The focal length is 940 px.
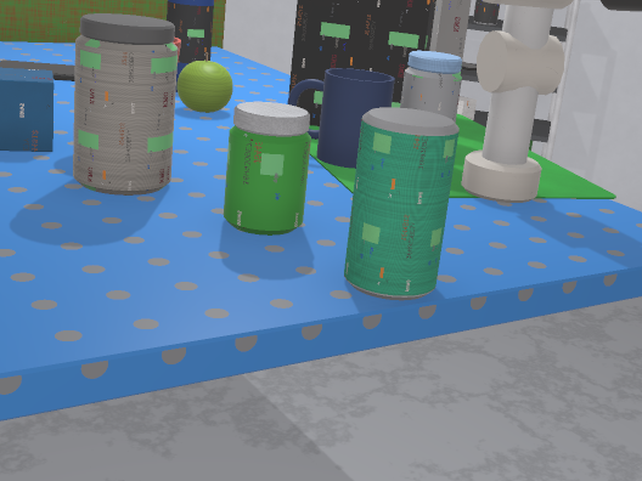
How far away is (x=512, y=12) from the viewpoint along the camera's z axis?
0.86 m

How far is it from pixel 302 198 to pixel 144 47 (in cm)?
17.8

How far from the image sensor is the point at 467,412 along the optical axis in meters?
1.83

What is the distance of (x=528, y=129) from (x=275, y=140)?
29.5 cm

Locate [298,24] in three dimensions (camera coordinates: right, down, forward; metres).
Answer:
(-0.026, -0.253, 1.099)

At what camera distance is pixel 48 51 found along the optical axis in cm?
144.3

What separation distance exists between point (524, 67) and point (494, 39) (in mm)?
41

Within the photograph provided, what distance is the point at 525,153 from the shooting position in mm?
903

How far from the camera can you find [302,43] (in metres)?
1.10

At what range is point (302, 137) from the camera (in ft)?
2.39

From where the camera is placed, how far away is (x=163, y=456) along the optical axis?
62.66 inches

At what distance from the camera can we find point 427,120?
0.62 metres

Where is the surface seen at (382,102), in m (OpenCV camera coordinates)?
(0.062, -0.140, 0.947)

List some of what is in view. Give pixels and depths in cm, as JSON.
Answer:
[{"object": "box", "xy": [360, 15], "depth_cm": 107.9}, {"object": "jar", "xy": [124, 103], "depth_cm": 77.1}, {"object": "can", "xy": [400, 202], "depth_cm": 61.5}]

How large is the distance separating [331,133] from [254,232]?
0.818 feet
